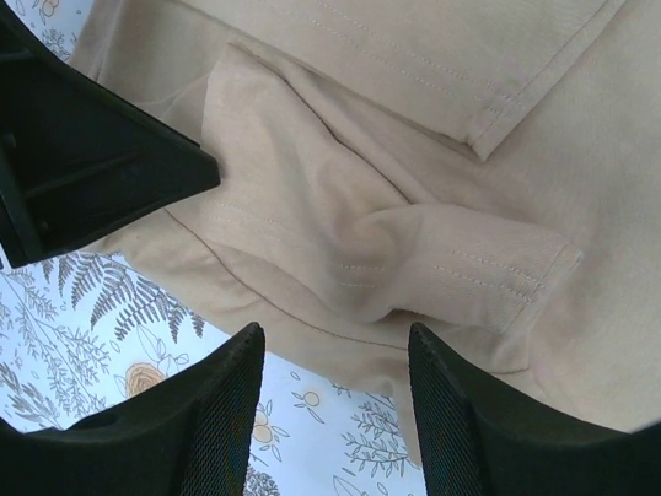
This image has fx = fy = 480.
The z-distance from the camera to the spot at pixel [338, 301] is 19 centimeters.
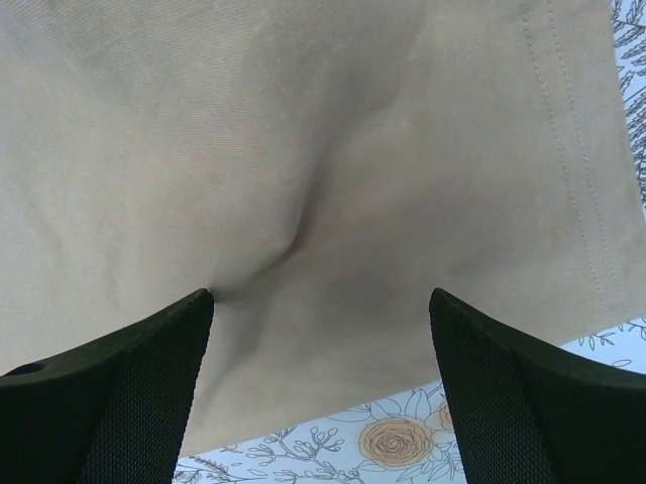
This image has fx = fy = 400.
The z-distance from the camera to the spot at pixel [463, 243] is 16 centimeters.
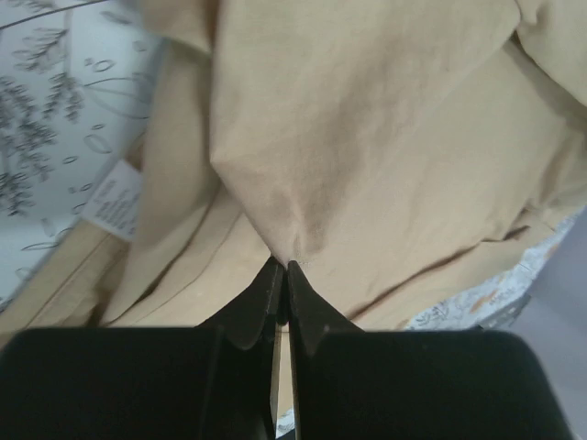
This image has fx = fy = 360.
The z-distance from the camera to the spot at pixel [291, 275] is 12 centimeters.
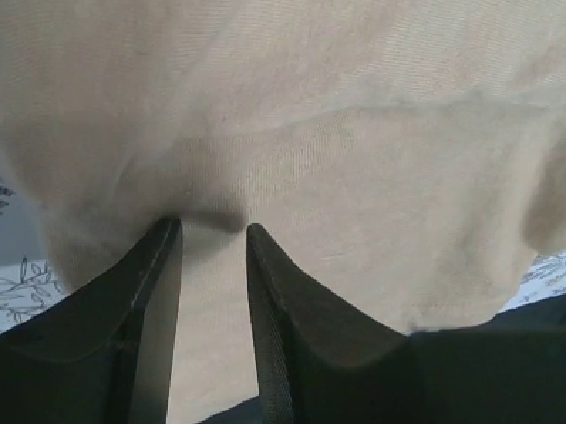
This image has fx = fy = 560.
The z-distance from the camera to the spot at pixel [243, 211] is 15 centimeters.
